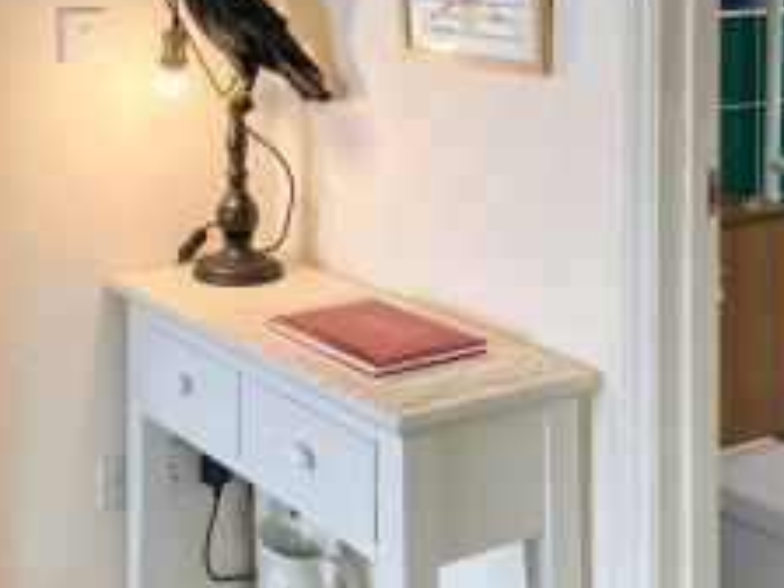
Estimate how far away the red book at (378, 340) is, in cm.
222.3
